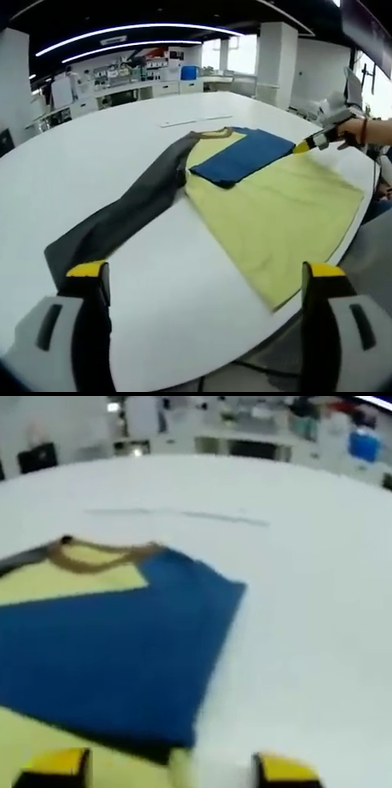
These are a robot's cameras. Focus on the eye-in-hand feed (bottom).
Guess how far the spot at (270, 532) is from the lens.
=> 340 mm.
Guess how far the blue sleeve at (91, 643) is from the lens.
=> 180 mm.
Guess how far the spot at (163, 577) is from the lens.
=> 248 mm.
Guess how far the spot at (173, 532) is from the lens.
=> 337 mm.
